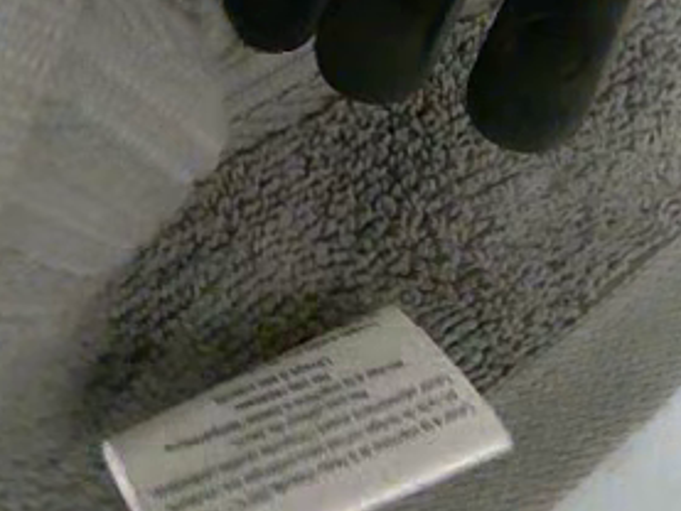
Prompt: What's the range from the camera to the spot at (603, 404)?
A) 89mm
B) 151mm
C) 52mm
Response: B

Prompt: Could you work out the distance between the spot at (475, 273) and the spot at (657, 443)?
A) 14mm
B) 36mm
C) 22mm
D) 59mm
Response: B

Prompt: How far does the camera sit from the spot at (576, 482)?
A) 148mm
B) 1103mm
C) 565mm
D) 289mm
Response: A

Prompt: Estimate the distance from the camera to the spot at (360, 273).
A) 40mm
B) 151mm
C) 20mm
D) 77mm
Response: B

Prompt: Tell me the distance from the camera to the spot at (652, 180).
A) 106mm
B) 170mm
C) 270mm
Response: B

